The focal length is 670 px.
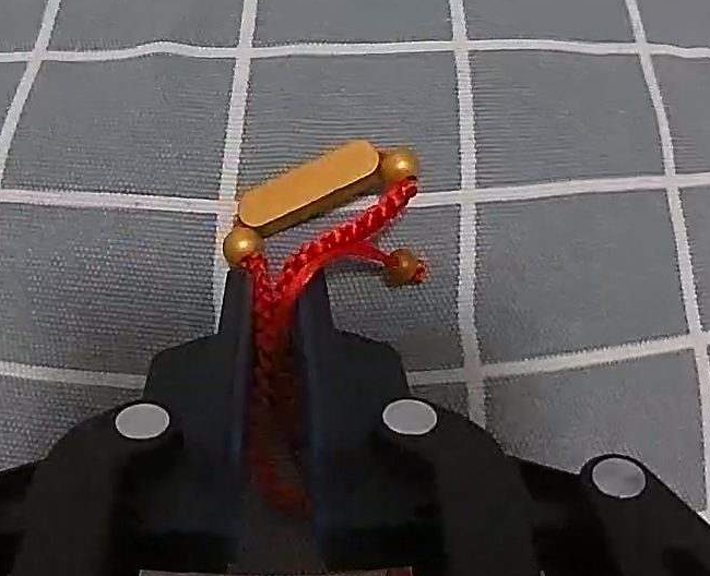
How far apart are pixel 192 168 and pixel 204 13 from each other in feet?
0.136

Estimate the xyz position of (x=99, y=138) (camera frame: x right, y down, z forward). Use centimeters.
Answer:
(-5.3, -3.0, 13.0)

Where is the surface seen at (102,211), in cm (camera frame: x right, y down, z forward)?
(-5.0, -1.4, 12.5)

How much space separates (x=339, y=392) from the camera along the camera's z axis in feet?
0.301

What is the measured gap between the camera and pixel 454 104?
0.462 ft

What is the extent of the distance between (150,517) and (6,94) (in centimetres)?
10.7

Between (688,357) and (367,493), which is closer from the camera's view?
(367,493)

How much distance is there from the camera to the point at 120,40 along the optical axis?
0.138m

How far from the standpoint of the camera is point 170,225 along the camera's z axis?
126mm

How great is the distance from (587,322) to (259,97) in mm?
82

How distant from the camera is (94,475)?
0.070 metres

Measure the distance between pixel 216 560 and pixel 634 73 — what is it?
13.9 cm

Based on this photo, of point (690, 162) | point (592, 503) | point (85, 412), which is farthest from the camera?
point (690, 162)

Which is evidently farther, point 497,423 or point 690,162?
point 690,162

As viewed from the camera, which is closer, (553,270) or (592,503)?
(592,503)

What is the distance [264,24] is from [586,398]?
0.349 feet

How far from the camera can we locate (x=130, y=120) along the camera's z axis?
0.434ft

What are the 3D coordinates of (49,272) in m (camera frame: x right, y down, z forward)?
(-0.058, -0.001, 0.120)

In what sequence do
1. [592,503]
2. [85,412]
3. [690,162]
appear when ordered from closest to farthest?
[592,503] < [85,412] < [690,162]

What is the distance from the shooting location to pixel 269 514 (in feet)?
0.365

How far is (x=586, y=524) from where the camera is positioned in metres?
0.073

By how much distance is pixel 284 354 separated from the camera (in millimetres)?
117

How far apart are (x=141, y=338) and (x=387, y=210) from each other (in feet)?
0.166
